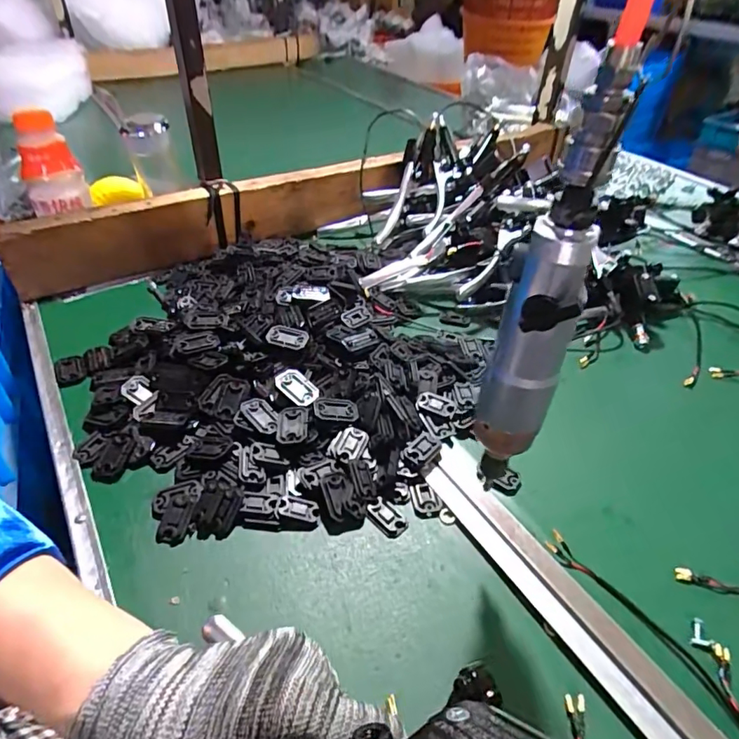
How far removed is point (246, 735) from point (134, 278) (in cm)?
59.5

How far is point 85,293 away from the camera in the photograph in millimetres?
632

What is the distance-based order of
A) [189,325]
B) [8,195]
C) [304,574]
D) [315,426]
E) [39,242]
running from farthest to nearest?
[8,195], [39,242], [189,325], [315,426], [304,574]

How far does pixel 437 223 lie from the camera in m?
0.708

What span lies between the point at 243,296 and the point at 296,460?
235mm

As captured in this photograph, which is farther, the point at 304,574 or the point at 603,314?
the point at 603,314

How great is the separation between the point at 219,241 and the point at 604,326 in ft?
1.692

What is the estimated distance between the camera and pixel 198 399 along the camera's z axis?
47.4 cm

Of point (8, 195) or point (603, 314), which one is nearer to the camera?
point (603, 314)

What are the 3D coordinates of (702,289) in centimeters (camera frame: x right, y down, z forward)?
(45.5, -10.9, 68.3)

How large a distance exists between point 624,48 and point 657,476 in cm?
37.9

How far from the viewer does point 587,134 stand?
0.671ft

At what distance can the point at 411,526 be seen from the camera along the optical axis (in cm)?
40.4

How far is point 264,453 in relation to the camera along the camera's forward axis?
0.431m

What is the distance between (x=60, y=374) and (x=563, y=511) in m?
0.508

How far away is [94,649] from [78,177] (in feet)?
1.893

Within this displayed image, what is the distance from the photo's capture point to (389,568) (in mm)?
379

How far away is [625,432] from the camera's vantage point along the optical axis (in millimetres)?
491

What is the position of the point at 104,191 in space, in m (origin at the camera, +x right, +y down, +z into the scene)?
(-0.363, -0.244, 0.684)

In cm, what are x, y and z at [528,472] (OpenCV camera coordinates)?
(14.1, 9.1, 44.4)

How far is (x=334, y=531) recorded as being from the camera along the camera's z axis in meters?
0.398

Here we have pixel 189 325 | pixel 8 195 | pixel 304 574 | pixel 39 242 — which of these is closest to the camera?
pixel 304 574

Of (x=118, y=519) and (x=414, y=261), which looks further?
(x=414, y=261)
